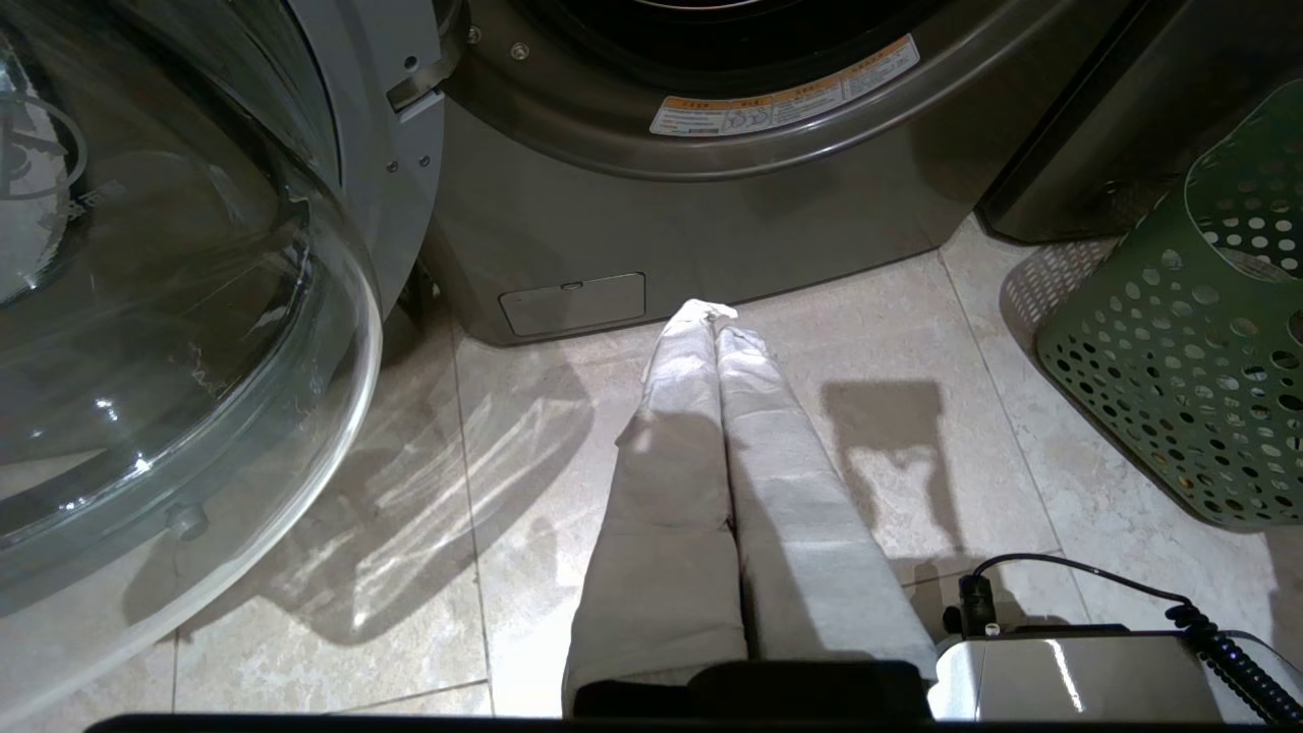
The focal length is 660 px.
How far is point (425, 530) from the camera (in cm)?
75.2
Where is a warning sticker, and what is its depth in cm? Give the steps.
Location: (689, 118)
Endpoints: (650, 130), (917, 61)
Size in pixels = sqrt((917 - 650)**2 + (130 - 61)**2) = 276 px
Physical size ~ 23.6 cm
Depth = focal length * physical size / size in pixels = 660 * 23.6 / 276 = 56.4 cm
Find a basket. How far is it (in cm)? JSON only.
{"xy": [1169, 344], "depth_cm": 62.1}
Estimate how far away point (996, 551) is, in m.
0.75
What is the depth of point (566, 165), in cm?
53.0
